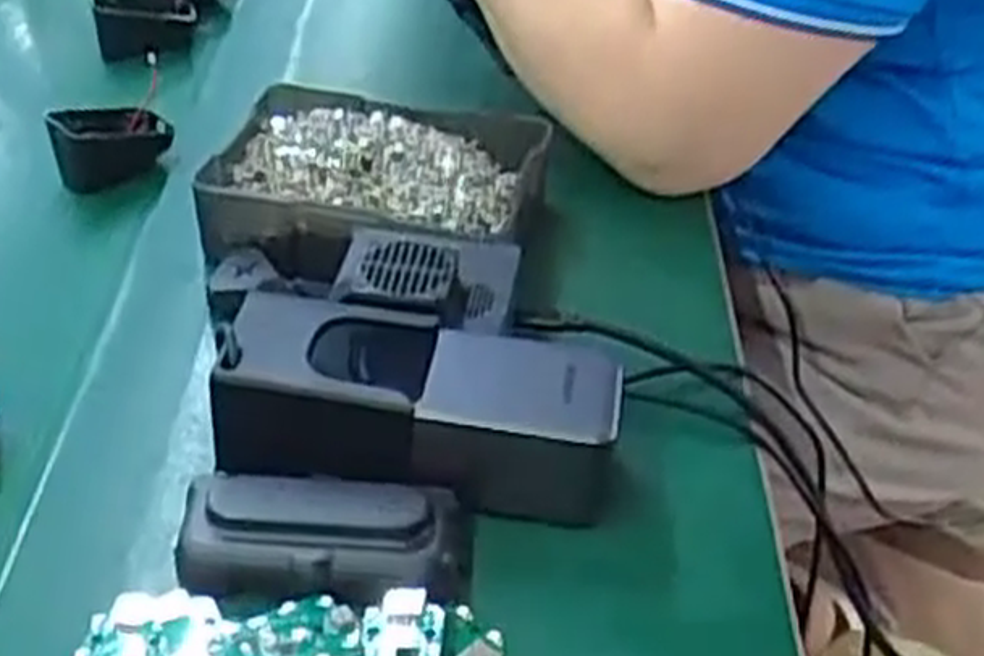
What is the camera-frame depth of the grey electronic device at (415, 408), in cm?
49.0
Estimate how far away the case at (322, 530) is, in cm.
45.9
